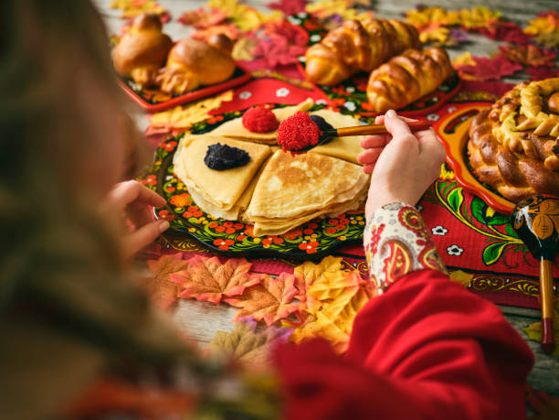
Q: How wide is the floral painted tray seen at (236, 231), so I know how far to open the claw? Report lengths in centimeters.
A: That'd be about 26 centimeters.
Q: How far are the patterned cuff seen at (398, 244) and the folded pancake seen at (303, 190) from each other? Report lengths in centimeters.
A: About 20 centimeters, straight-line.
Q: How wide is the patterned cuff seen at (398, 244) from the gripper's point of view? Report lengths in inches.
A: 3 inches wide.
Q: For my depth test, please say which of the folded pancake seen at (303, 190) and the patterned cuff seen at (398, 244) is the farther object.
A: The folded pancake.
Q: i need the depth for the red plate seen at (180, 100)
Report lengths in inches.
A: Somewhere near 40 inches.
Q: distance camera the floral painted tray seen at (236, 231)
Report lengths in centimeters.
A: It's about 85 centimeters away.
